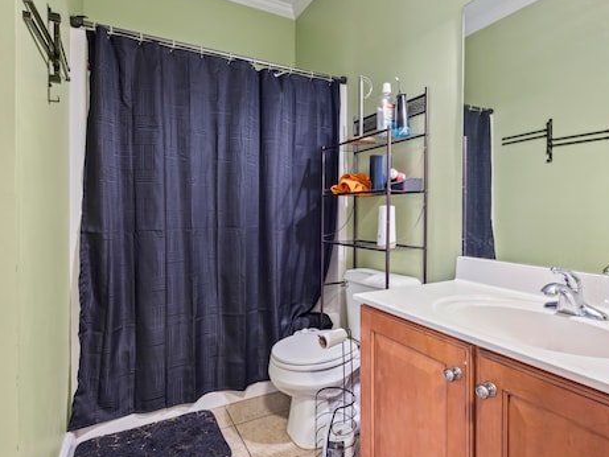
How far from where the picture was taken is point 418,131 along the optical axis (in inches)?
62.5

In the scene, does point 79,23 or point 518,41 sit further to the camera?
point 79,23

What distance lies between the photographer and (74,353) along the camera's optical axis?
1599 millimetres

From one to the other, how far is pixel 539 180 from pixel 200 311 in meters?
1.68

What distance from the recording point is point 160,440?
1.63 m

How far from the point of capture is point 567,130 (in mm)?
1089

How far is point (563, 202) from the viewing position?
1.11m

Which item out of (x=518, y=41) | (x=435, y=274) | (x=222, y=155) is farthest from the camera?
(x=222, y=155)

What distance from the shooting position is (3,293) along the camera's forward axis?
0.84 meters

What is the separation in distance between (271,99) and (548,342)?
1.74 meters

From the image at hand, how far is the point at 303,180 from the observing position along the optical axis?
2088 mm

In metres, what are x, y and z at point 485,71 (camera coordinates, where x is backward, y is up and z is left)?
(-1.33, 0.63, -0.73)

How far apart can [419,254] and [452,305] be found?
0.52 metres

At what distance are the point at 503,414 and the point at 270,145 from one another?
65.3 inches

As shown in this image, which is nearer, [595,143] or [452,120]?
[595,143]

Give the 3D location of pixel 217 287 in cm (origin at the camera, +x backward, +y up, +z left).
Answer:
(-189, -33, 49)

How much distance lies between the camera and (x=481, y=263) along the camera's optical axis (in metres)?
1.33

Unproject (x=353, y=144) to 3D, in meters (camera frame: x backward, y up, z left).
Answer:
(-1.97, 0.50, -0.29)

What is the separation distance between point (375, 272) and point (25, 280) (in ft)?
4.66

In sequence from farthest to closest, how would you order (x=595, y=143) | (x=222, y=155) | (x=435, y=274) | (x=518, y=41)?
(x=222, y=155), (x=435, y=274), (x=518, y=41), (x=595, y=143)

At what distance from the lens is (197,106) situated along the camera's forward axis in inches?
70.9

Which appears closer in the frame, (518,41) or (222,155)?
(518,41)

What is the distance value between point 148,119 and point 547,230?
1.82 m
